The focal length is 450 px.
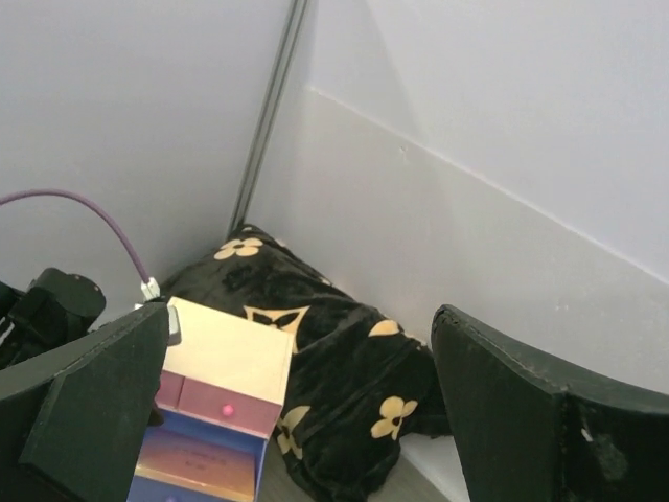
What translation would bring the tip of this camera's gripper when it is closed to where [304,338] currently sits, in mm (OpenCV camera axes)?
(-46, 150, 726)

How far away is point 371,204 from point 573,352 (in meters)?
0.462

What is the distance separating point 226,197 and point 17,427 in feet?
3.630

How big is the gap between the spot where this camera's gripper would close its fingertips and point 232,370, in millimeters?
584

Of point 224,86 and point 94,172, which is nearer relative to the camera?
point 94,172

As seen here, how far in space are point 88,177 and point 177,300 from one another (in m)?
0.304

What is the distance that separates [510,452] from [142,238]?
3.402 feet

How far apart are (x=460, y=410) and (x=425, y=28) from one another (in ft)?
2.777

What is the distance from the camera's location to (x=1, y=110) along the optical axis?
66.5cm

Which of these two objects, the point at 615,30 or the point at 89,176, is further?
the point at 89,176

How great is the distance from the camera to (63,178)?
79.6cm

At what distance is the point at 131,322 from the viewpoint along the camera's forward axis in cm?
11.8

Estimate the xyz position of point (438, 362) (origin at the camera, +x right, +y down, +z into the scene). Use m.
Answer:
(0.033, 0.035, 0.145)

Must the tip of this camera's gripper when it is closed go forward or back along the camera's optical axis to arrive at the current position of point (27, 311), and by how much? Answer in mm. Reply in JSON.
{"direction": "forward", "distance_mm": 270}

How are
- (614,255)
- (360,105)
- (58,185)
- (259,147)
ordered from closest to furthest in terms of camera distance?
(614,255)
(58,185)
(360,105)
(259,147)

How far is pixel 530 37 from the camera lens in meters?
0.732

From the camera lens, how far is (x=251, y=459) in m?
0.706

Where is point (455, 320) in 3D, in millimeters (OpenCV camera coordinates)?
(33, 19, 128)

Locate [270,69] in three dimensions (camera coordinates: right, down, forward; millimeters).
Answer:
(-146, -408, 1014)

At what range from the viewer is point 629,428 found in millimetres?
60

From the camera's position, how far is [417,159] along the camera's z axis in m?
0.892

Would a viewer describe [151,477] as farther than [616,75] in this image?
No

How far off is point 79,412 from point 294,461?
2.728 ft

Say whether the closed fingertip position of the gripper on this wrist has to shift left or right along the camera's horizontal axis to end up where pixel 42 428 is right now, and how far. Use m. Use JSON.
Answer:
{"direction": "left", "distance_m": 0.038}

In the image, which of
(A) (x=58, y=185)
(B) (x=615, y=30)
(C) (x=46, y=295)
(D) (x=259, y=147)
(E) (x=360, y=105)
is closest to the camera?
(C) (x=46, y=295)

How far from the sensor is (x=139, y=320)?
122mm

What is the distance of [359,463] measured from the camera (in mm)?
825
